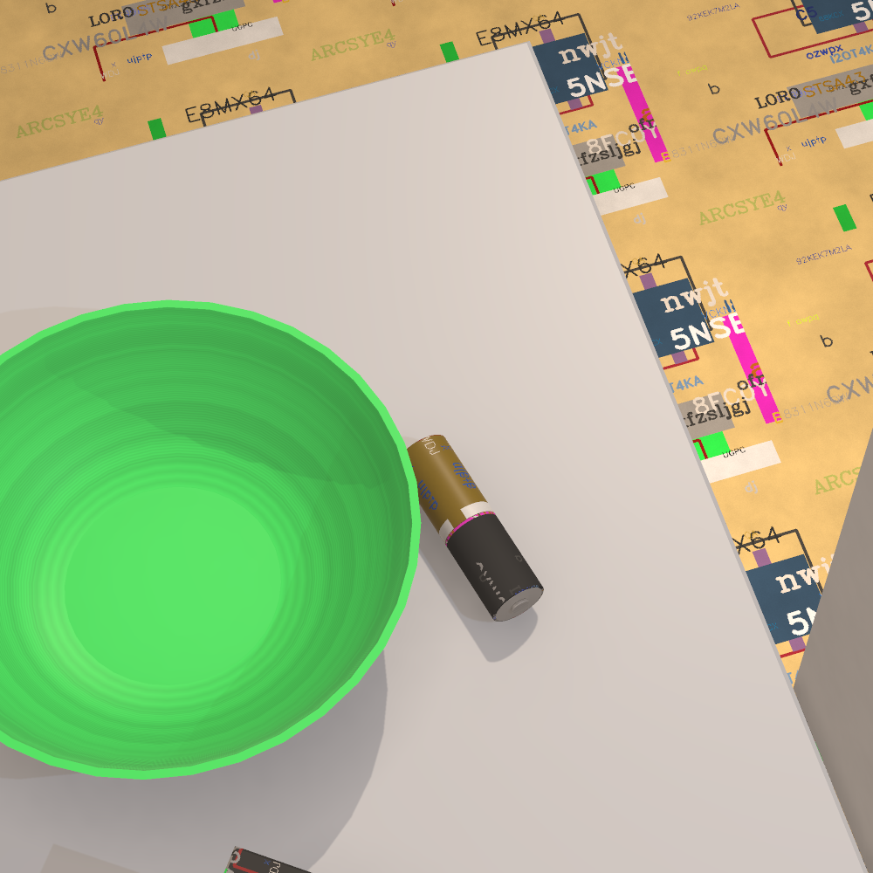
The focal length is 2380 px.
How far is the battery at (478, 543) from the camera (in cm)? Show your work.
Actual size ≈ 7.3 cm
Endpoints: (413, 443), (523, 611)
Size in pixels = √((523 − 413)² + (611 − 443)²) = 201 px
Depth = focal length × actual size / size in pixels = 2380 × 7.3 / 201 = 86.4 cm
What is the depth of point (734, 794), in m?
0.82
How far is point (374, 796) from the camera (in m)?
0.82
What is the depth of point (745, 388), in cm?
193.1
